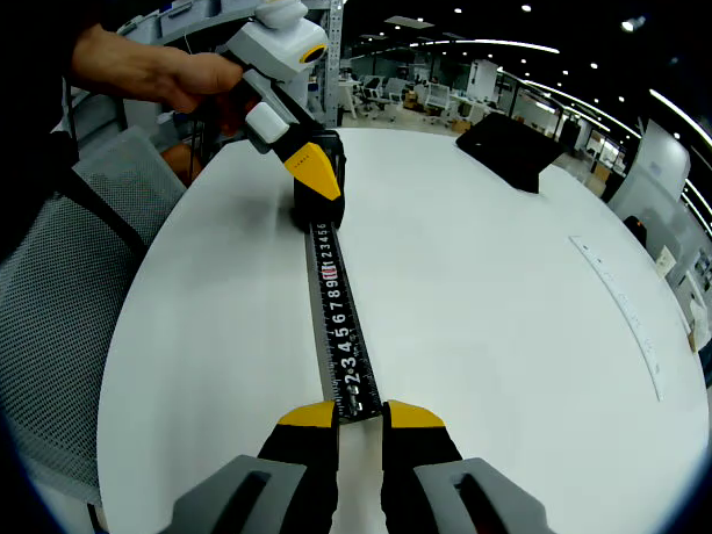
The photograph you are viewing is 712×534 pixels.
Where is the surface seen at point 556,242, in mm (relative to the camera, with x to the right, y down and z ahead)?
(290, -41, 268)

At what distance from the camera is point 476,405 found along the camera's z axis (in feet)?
0.42

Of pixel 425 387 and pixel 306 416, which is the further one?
pixel 425 387

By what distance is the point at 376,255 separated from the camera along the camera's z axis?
0.710 ft

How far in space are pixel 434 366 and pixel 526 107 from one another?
19.521 ft

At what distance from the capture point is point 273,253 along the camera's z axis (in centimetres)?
21.4

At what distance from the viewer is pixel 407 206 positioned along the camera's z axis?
0.28 meters

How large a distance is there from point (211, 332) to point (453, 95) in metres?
4.77

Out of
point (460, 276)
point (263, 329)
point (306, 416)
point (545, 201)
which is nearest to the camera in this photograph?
point (306, 416)

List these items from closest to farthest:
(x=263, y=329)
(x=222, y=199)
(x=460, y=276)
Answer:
1. (x=263, y=329)
2. (x=460, y=276)
3. (x=222, y=199)

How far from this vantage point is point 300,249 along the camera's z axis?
0.719 ft

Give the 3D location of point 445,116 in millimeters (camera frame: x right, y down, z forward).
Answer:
(1541, -2668, 3537)

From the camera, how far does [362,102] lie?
373.1 cm

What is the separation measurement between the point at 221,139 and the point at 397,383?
1.10m

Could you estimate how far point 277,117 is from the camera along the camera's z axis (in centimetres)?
16.3

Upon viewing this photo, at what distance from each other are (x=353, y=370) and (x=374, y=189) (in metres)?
0.24

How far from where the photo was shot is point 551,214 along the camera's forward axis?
1.082 feet

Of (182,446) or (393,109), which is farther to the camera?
(393,109)

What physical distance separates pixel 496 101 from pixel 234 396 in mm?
5995

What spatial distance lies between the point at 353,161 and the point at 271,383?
1.117ft

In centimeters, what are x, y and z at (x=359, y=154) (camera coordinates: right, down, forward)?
(0.5, -19.5, 39.8)

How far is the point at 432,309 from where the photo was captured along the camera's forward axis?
0.18 metres

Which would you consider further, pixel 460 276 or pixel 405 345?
pixel 460 276
